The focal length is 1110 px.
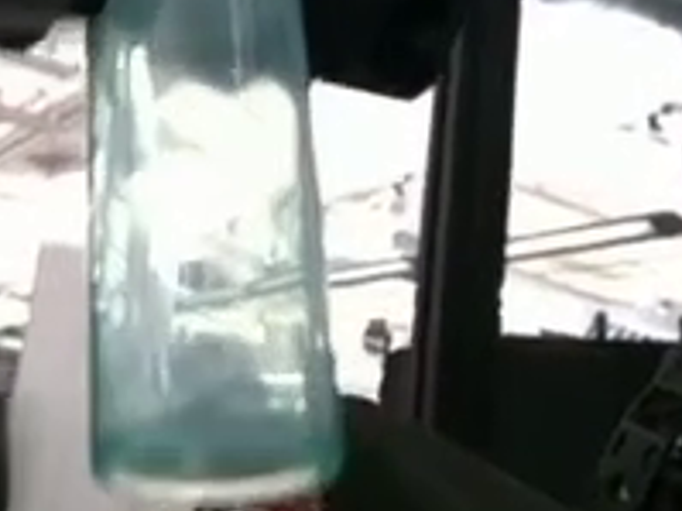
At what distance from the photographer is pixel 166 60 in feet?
0.39

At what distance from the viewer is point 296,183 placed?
0.380 ft

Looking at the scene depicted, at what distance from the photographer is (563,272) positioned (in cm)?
563.9

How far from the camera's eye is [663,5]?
11.240ft

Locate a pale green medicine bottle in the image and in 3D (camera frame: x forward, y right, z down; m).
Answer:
(210, 214), at (0.111, -0.013, -0.004)

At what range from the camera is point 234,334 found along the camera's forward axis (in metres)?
0.11

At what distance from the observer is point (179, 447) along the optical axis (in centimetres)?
10.3

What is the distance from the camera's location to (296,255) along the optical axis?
4.39 inches

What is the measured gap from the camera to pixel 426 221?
57.2 cm
